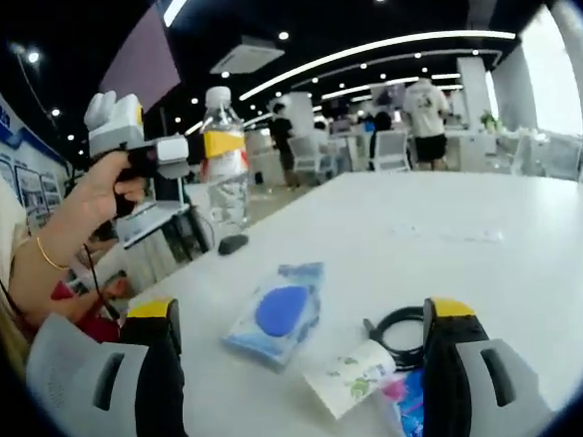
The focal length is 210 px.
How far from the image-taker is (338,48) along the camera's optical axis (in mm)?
3101

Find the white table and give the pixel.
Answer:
[495,263]

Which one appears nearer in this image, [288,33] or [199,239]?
[199,239]

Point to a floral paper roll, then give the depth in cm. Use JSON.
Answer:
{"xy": [350, 378], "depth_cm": 14.6}

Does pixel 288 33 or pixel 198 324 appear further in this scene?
pixel 288 33

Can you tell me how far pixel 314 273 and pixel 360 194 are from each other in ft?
1.617

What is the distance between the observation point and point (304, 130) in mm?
3117

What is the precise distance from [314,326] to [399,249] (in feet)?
0.800

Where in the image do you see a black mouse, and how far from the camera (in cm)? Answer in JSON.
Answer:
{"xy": [233, 242], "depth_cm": 58.7}

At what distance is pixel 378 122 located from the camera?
2275 millimetres

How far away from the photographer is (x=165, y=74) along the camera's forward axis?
425 millimetres

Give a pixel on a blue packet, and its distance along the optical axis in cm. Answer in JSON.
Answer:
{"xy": [276, 311], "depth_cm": 32.1}

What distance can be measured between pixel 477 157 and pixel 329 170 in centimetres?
220.0

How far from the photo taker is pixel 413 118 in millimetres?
2047

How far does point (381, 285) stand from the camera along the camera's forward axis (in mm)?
326

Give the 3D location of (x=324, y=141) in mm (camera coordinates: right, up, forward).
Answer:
(499, 1165, 3017)

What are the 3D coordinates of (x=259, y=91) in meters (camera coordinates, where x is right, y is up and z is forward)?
(-0.872, 3.280, 4.736)

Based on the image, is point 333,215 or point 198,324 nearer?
point 198,324

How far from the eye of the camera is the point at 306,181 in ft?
11.389

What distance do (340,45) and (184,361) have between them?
4.687 meters

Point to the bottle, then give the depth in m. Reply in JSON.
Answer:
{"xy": [224, 174], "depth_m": 0.233}

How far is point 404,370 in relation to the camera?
173 millimetres

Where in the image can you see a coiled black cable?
(400,325)
